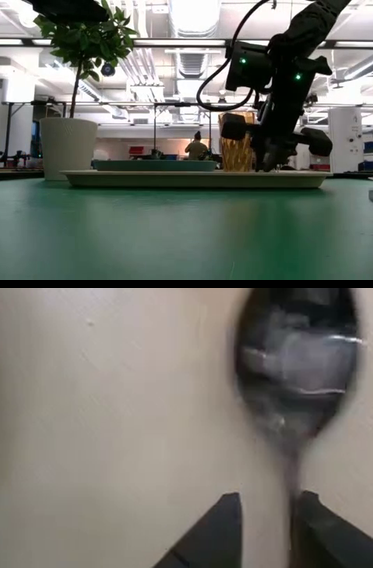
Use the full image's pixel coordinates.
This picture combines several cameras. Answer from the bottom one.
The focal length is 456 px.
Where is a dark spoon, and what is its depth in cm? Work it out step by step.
Location: (300, 333)
Opposite edges: (236, 345), (344, 396)
Size in the image = sqrt((344 - 236)**2 + (396 - 345)**2) = 119 px
Real size ~ 3.4 cm
Distance from the camera = focal length * real size / size in the image = 456 * 3.4 / 119 = 13.0 cm
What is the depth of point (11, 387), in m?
0.16
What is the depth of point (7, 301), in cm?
16.6
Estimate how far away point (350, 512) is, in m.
0.12
